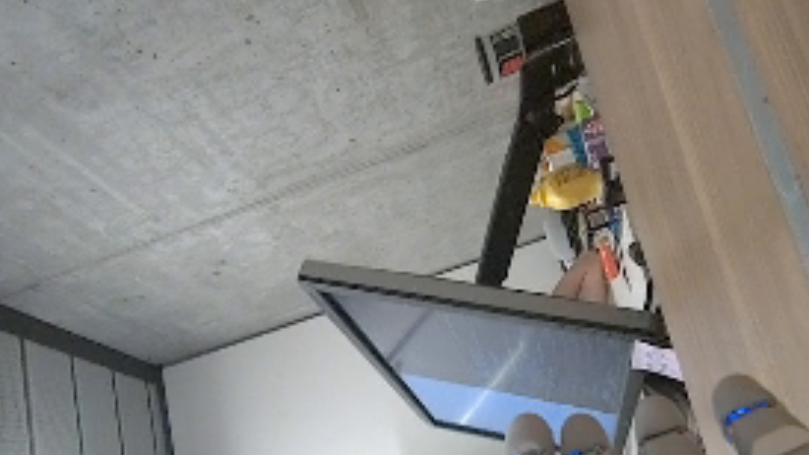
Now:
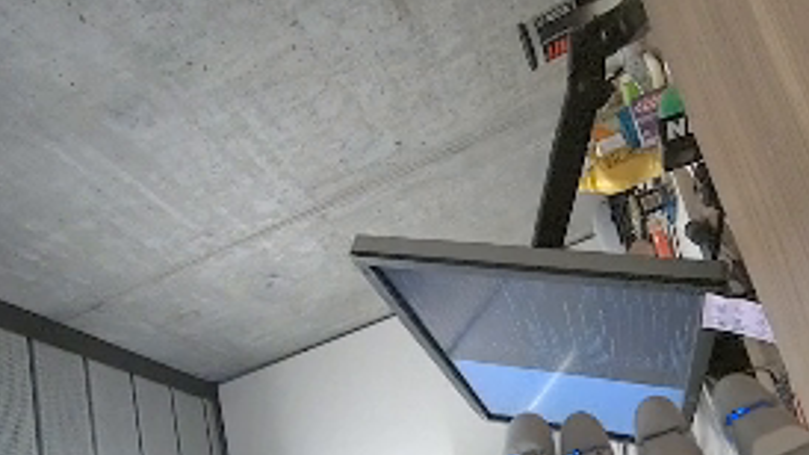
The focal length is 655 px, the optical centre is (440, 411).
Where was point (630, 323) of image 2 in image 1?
[566, 357]
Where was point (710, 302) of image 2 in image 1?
[638, 348]
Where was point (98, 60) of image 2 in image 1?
[41, 41]
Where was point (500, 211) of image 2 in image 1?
[454, 210]
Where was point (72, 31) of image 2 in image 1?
[13, 10]
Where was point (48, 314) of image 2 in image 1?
out of view
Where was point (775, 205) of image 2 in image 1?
[689, 289]
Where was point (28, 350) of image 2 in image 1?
out of view
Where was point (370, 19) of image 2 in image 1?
[327, 18]
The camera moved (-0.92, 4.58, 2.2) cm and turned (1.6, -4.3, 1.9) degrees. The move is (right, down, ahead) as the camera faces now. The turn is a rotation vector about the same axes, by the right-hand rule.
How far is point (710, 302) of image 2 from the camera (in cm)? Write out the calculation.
Same point in image 1: (638, 348)
Lens distortion: small, but non-square pixels can throw off triangulation
Depth by eye: about 60.6 cm
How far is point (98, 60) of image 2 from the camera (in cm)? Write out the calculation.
Same point in image 1: (41, 41)
Lens distortion: small, but non-square pixels can throw off triangulation
Depth by eye: about 119.0 cm
